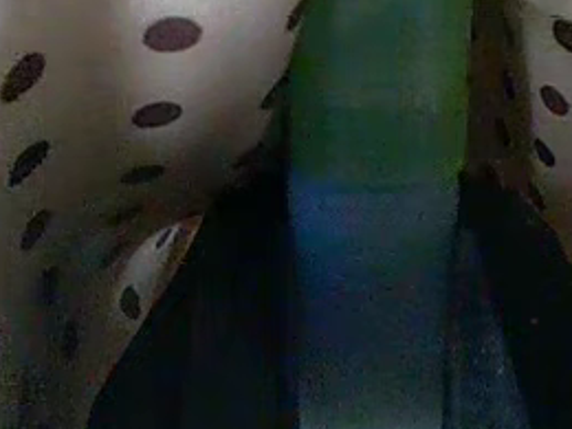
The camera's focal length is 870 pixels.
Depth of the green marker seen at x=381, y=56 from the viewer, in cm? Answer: Depth: 7.3 cm.
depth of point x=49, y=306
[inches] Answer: Maybe 2.9 in.
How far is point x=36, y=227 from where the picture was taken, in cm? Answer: I'd estimate 6.6 cm.
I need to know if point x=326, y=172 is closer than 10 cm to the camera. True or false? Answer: True.
